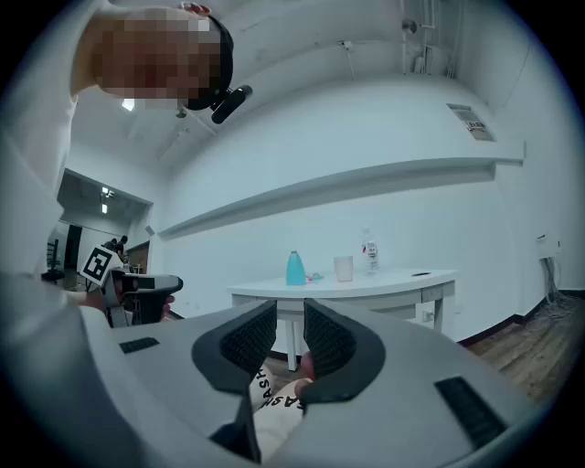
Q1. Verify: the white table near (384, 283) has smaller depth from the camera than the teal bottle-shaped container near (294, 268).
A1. Yes

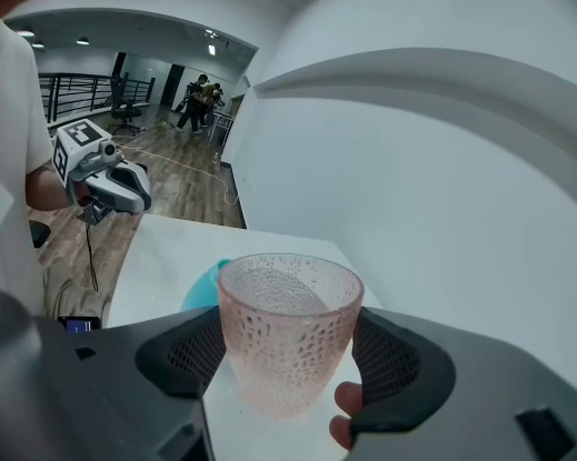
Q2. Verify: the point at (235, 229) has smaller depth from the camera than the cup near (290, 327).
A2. No

